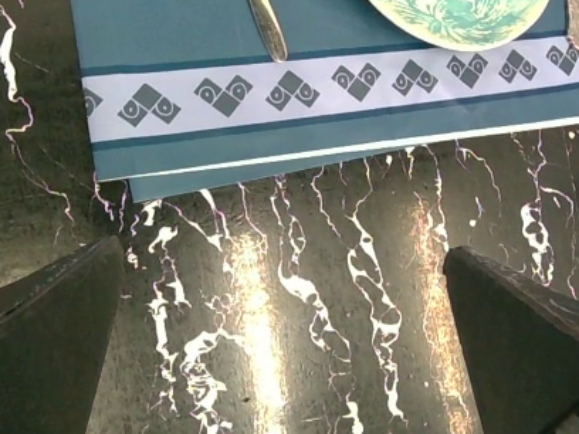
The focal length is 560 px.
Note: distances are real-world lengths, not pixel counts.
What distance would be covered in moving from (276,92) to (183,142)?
0.256 feet

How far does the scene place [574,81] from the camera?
0.495 metres

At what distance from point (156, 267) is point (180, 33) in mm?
164

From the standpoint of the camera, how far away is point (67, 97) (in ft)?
1.179

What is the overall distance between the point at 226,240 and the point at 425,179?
6.61 inches

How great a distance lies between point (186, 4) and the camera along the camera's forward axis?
0.385 meters

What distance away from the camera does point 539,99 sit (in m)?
0.481

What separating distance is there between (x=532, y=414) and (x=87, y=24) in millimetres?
360

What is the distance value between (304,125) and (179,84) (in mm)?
96

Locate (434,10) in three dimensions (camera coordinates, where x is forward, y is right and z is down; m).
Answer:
(0.435, 0.117, -0.167)

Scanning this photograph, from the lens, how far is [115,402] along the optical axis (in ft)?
1.194

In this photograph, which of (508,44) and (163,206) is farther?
(508,44)

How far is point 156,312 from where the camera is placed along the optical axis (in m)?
0.374

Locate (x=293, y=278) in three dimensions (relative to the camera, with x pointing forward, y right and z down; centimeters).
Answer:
(40.4, 0.3, 4.4)

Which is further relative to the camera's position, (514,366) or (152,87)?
(152,87)

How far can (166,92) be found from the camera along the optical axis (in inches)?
14.95

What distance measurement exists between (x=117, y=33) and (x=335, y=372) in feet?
0.937

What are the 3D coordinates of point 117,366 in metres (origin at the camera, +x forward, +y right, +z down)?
(0.364, -0.112, 0.096)

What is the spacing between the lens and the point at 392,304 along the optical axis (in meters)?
0.429

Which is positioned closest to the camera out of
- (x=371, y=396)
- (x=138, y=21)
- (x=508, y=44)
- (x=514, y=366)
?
(x=514, y=366)

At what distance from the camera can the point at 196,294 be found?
38.3 centimetres

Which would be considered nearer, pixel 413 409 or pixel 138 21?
pixel 138 21

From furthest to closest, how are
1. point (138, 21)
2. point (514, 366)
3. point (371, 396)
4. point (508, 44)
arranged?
point (508, 44), point (371, 396), point (138, 21), point (514, 366)
